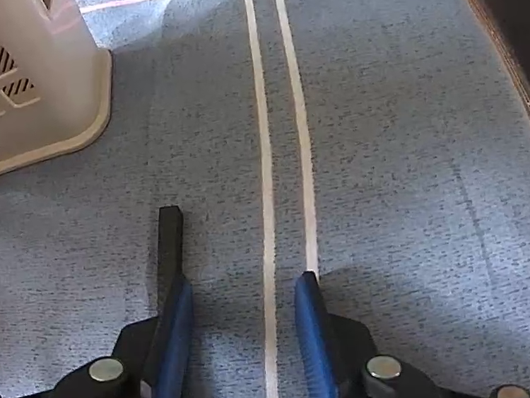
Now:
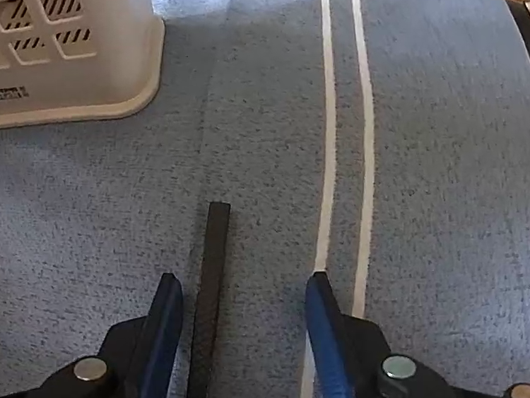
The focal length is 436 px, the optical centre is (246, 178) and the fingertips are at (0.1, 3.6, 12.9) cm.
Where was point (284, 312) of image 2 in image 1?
[239, 296]
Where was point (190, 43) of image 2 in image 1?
[133, 67]
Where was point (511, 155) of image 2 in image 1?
[448, 100]
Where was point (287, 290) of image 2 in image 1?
[239, 275]
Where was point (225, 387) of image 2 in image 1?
[192, 375]
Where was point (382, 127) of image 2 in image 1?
[313, 103]
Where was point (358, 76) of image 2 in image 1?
[284, 60]
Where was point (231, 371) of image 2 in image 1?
[196, 360]
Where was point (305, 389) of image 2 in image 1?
[269, 369]
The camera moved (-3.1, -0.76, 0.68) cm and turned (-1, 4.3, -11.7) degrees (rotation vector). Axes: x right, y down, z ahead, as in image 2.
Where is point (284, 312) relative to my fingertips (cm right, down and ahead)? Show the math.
Match in image 1: (239, 296)
Lens distortion: small
Corrected for the turn = (239, 296) rotated by (1, -4.3, 11.7) degrees = (183, 281)
Parallax in x = 183 - 284 = -101 px
Pixels from centre = 183 - 246 = -63 px
Depth = (focal length × move right - pixels from centre × move ahead) / parallax = (436 × (-3.1) - (-63) × 0.68) / (-101) = (-1351.6 - (-42.84)) / (-101) = -1308.76 / (-101) = 13.0 cm
Right of the camera = (x - centre x) × depth / focal length = (284 - 246) × 13.0 / 436 = 1.1 cm
Down from the camera = (y - centre y) × depth / focal length = (312 - 178) × 13.0 / 436 = 4.0 cm
Offset = (right, down, depth) - fingertips = (1.1, 4.0, 13.0) - (0.1, 3.6, 12.9) = (1.0, 0.4, 0.1) cm
Between the fingers? yes
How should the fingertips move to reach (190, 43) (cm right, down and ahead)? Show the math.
Match in image 1: (133, 67)
Lens distortion: small
Corrected for the turn = (133, 67) rotated by (1, -4.3, 11.7) degrees = (123, 32)
Parallax in x = 123 - 190 = -67 px
Pixels from centre = 123 - 246 = -123 px
Depth = (focal length × move right - pixels from centre × move ahead) / parallax = (436 × (-3.1) - (-123) × 0.68) / (-67) = (-1351.6 - (-83.64)) / (-67) = -1267.96 / (-67) = 18.9 cm
Right of the camera ≈ -2.5 cm
Down from the camera ≈ -6.1 cm
Offset = (right, down, depth) - fingertips = (-2.5, -6.1, 18.9) - (0.1, 3.6, 12.9) = (-2.6, -9.7, 6.0) cm
Between the fingers? no
